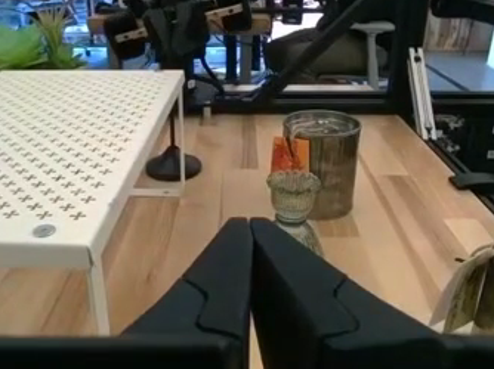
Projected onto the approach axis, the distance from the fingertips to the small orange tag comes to 14 in.
